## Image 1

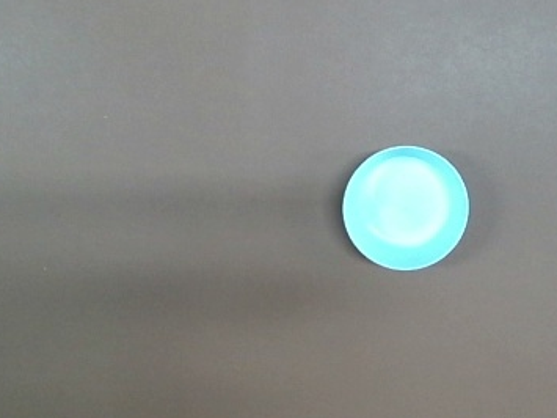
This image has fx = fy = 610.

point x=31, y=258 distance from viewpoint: 27.2 inches
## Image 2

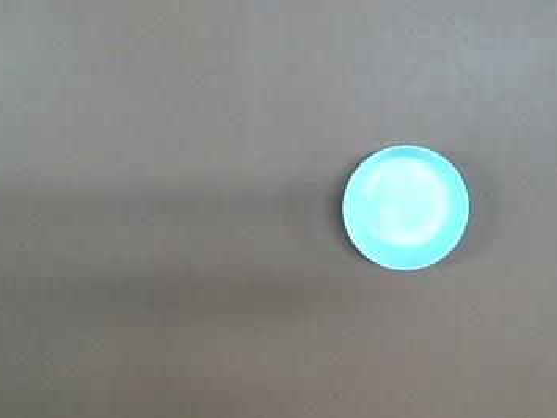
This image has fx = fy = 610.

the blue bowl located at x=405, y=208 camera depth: 24.0 inches
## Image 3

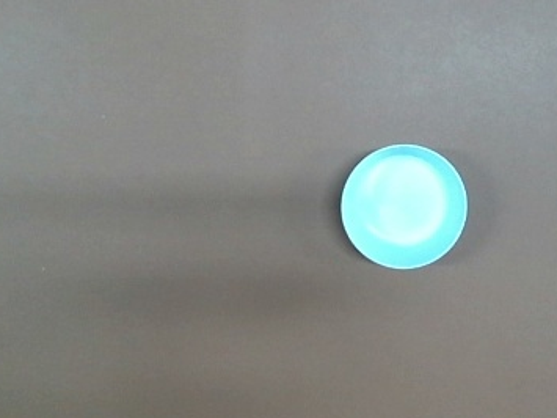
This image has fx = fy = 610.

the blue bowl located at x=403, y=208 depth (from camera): 24.0 inches
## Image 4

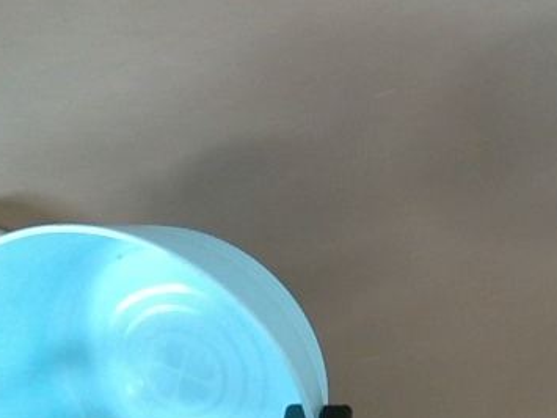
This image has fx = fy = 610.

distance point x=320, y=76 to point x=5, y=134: 8.3 inches
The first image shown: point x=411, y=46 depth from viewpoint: 23.2 inches
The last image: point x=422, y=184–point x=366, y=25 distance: 3.7 inches
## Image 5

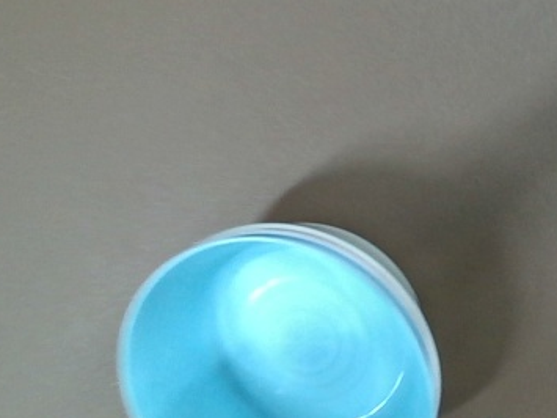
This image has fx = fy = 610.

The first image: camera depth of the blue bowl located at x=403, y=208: 24.0 inches
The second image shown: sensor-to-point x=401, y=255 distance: 23.9 inches
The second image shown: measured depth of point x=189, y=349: 26.7 inches
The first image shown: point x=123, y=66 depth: 25.2 inches
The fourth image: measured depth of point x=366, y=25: 12.6 inches
